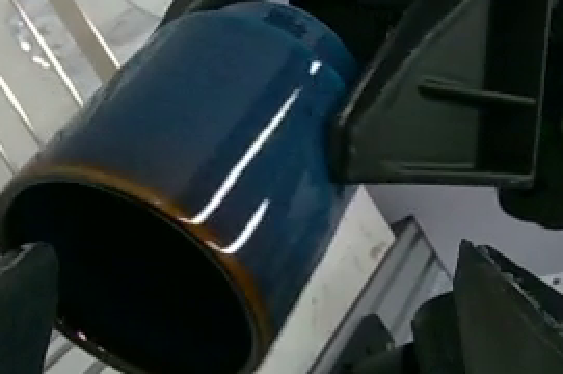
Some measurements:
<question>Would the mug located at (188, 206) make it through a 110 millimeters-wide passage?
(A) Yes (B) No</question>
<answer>(A)</answer>
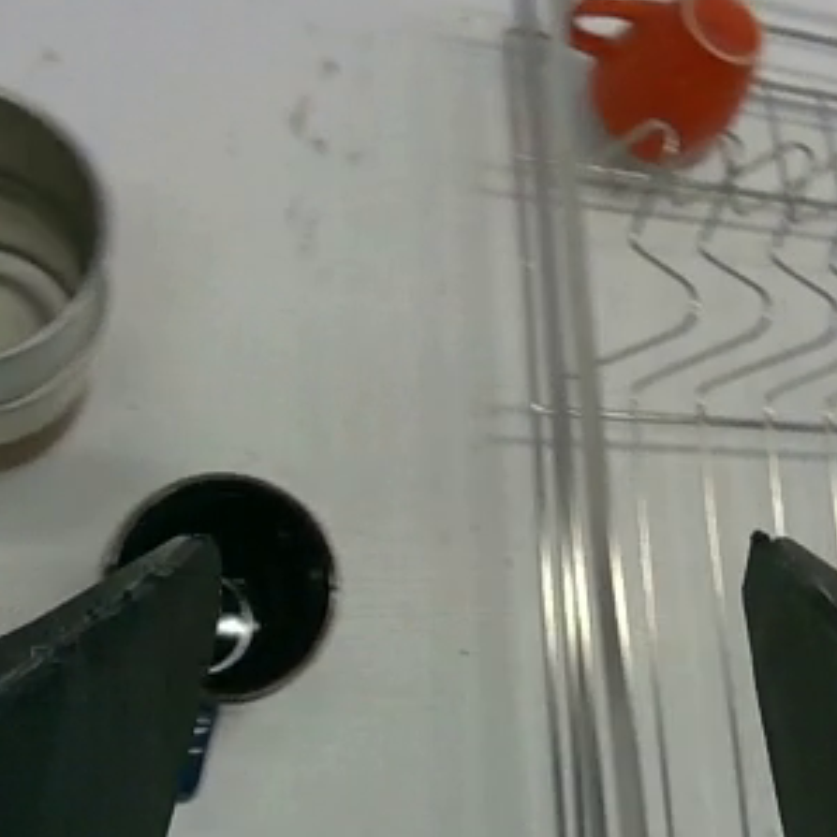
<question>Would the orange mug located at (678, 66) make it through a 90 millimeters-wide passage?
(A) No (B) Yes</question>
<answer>(B)</answer>
